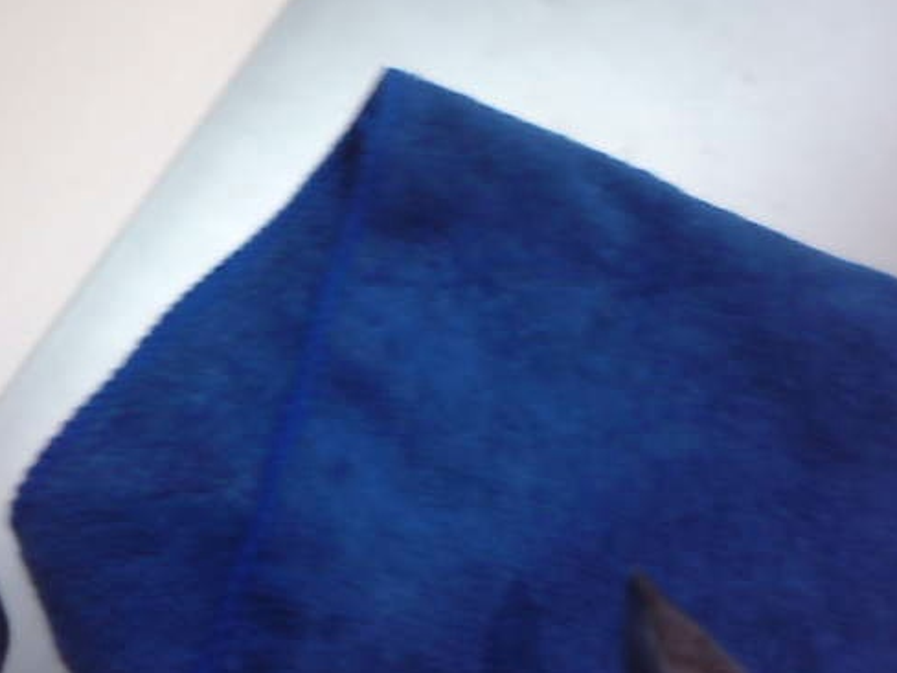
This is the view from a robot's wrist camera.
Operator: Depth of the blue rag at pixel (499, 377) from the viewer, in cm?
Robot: 16.0 cm.
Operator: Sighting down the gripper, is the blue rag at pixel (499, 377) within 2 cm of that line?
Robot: No.
